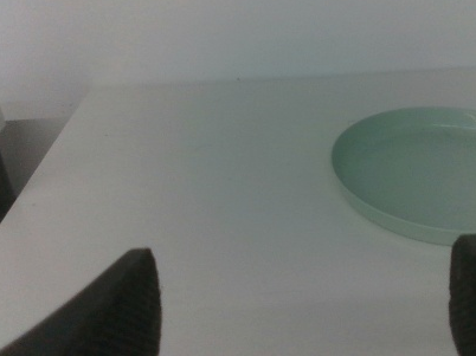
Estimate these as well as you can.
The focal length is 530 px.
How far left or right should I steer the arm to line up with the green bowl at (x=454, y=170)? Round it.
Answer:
right: 13 cm
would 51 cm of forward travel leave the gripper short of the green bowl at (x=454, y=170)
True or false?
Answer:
false
